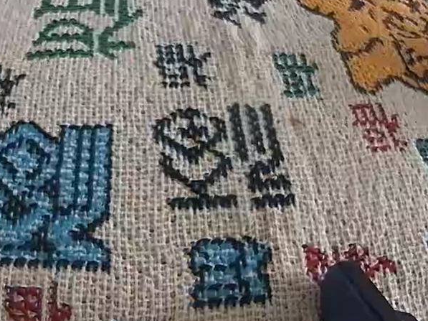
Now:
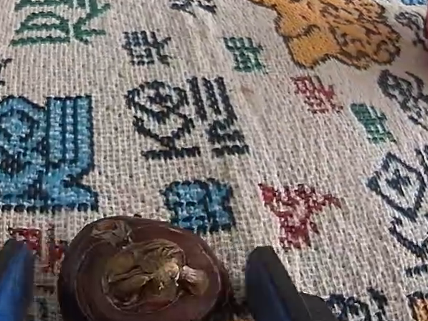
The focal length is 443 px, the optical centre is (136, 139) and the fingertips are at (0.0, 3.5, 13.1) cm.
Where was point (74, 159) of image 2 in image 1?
[86, 204]
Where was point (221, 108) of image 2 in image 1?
[266, 144]
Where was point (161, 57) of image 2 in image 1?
[198, 78]
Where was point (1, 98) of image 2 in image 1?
[10, 124]
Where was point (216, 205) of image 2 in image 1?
[251, 271]
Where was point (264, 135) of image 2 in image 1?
[314, 180]
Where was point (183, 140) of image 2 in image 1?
[217, 185]
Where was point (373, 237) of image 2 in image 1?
out of view
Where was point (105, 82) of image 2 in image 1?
[129, 108]
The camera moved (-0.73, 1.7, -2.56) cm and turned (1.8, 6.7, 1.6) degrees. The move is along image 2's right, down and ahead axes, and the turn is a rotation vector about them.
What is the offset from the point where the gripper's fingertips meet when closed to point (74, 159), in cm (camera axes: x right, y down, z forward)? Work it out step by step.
Match in image 1: (86, 204)
Lens distortion: small
With the camera's turn undone = (86, 204) rotated by (-1.8, -6.7, -1.6) degrees = (34, 222)
Disparity in y = 222 - 159 = 63 px
Pixels from centre = 222 - 139 = 83 px
Depth = (focal length * move down - pixels from centre * move ahead) / disparity = (443 * 1.7 - 83 * (-2.56)) / 63 = (753.1 - (-212.48)) / 63 = 965.58 / 63 = 15.3 cm
Right of the camera = (x - centre x) * depth / focal length = (74 - 136) * 15.3 / 443 = -2.1 cm
Down from the camera = (y - centre y) * depth / focal length = (159 - 139) * 15.3 / 443 = 0.7 cm
Offset = (right, down, depth) - fingertips = (-2.1, 0.7, 15.3) - (0.0, 3.5, 13.1) = (-2.1, -2.8, 2.2) cm
Between the fingers? no
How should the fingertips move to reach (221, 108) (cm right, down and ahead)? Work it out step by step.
Match in image 1: (266, 144)
Lens distortion: small
With the camera's turn undone = (266, 144) rotated by (-1.8, -6.7, -1.6) degrees = (212, 155)
Disparity in y = 155 - 108 = 47 px
Pixels from centre = 155 - 139 = 16 px
Depth = (focal length * move down - pixels from centre * move ahead) / disparity = (443 * 1.7 - 16 * (-2.56)) / 47 = (753.1 - (-40.96)) / 47 = 794.06 / 47 = 16.9 cm
Right of the camera = (x - centre x) * depth / focal length = (221 - 136) * 16.9 / 443 = 3.2 cm
Down from the camera = (y - centre y) * depth / focal length = (108 - 139) * 16.9 / 443 = -1.2 cm
Offset = (right, down, depth) - fingertips = (3.2, -1.2, 16.9) - (0.0, 3.5, 13.1) = (3.2, -4.7, 3.8) cm
Between the fingers? no
